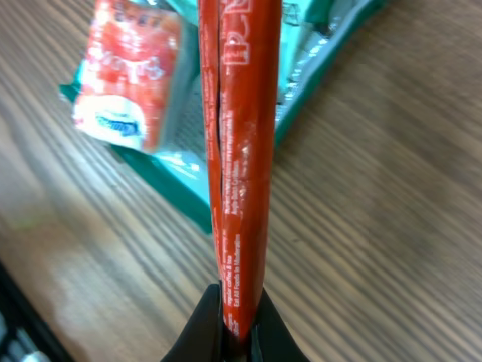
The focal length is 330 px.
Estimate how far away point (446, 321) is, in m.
0.154
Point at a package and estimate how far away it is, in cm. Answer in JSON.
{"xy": [141, 69], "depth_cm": 16.9}
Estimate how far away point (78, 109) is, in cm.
18.0
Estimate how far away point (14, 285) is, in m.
0.282
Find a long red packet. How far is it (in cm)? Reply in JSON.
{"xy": [238, 21], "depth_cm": 5.1}
